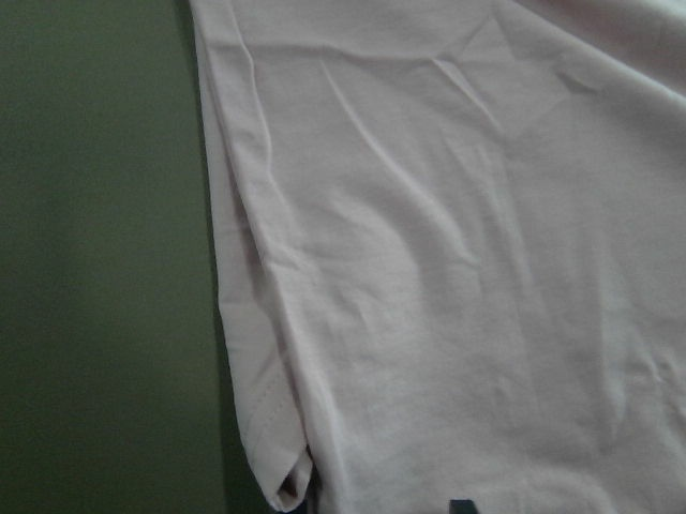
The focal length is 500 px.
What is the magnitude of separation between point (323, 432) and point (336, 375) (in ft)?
0.061

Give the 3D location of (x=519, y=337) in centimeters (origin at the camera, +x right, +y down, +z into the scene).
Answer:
(6.2, 2.7, 17.5)

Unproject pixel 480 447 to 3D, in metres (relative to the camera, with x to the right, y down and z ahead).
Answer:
(0.046, 0.063, 0.169)

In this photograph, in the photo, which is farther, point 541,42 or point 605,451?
point 541,42

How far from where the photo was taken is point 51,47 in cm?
18.0

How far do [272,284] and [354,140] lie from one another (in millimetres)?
60

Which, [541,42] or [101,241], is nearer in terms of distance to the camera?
[101,241]

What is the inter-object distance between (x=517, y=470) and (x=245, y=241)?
121 mm

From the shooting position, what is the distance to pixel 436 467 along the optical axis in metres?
0.167

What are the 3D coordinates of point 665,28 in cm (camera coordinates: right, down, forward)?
(12.8, -9.3, 19.8)

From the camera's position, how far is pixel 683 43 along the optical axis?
0.646ft

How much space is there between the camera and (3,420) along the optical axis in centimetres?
15.9

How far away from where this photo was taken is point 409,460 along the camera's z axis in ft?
0.546

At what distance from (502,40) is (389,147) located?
6.3cm

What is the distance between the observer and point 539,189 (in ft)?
0.603

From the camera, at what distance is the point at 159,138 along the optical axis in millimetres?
177

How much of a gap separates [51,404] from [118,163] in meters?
0.083

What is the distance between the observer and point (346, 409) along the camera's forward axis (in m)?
0.166

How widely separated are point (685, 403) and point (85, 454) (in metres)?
0.205

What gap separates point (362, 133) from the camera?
182mm
